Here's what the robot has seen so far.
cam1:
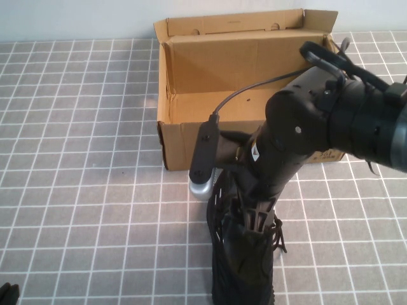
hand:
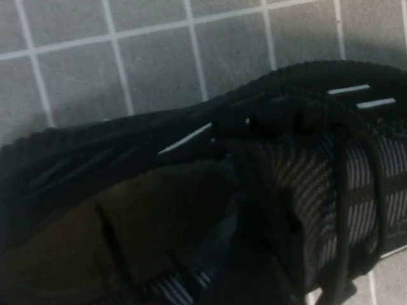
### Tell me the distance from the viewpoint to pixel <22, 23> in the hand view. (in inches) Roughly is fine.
7 inches.

